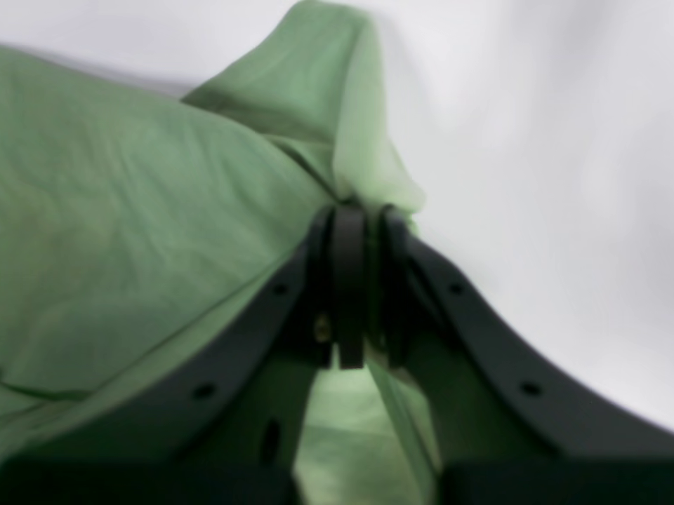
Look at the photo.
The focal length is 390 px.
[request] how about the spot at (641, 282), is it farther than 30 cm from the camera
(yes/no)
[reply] No.
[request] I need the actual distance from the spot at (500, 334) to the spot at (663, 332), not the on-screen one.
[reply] About 14.2 cm.
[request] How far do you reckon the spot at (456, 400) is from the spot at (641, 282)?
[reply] About 13.9 cm.
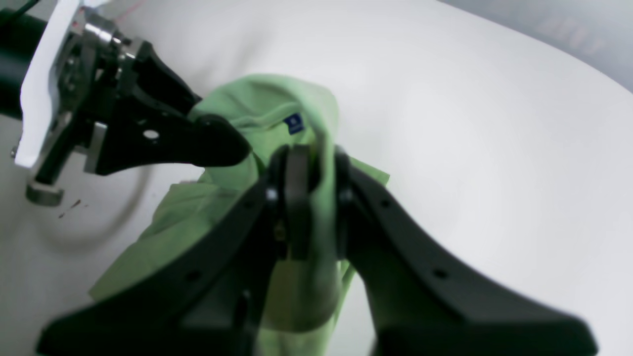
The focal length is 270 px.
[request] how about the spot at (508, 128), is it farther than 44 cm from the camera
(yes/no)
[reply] No.
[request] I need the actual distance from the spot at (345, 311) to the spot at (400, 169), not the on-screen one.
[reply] About 15.8 cm.
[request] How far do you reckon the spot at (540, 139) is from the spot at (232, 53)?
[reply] About 40.6 cm.
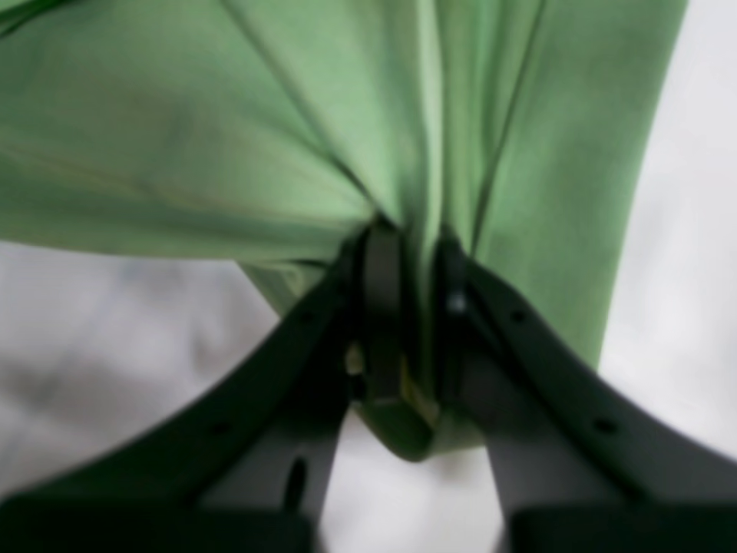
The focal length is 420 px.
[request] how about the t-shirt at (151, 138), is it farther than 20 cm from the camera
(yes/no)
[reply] No.
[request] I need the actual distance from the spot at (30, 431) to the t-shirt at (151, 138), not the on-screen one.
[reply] About 11.1 cm.
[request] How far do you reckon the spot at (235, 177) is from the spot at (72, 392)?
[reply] About 9.7 cm.
